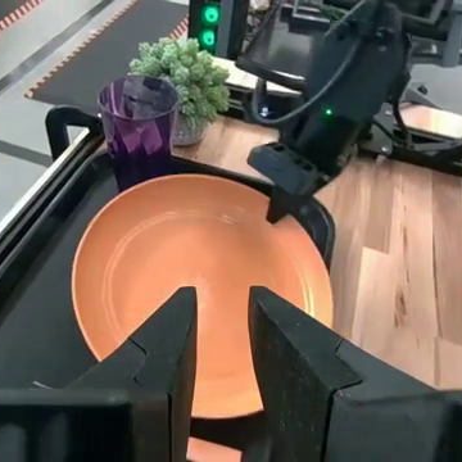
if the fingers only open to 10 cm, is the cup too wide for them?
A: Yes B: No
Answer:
B: No
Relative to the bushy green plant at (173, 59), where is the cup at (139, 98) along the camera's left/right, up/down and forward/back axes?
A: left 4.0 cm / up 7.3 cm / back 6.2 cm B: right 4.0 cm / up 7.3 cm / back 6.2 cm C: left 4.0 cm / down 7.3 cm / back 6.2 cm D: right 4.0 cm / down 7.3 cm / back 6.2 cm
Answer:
C: left 4.0 cm / down 7.3 cm / back 6.2 cm
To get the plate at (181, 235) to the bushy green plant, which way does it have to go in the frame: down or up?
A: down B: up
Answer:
B: up
